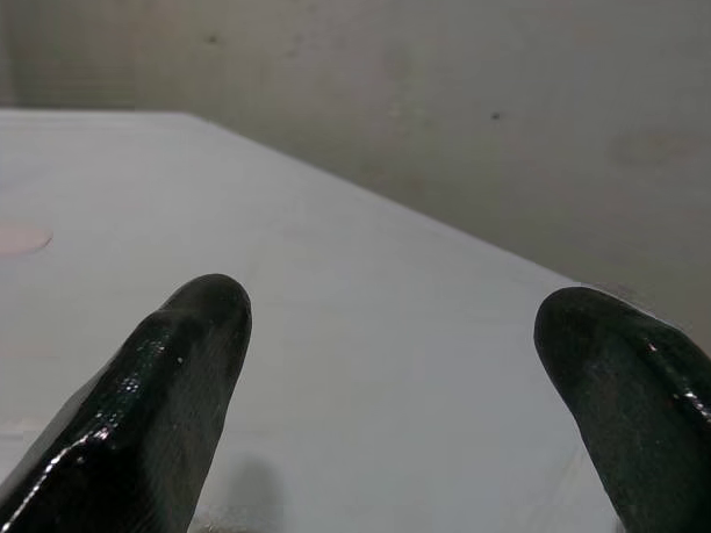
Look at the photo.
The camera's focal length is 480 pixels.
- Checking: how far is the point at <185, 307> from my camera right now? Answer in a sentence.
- I'd estimate 81 mm.
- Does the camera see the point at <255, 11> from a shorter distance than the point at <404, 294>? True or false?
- False.
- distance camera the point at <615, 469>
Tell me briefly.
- 75 mm or so.
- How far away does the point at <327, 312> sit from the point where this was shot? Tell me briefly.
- 327 mm, roughly.
